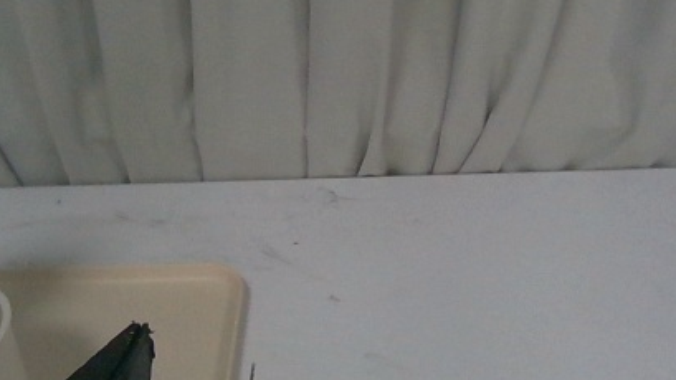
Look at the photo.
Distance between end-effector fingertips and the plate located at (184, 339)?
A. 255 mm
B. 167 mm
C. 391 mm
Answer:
C
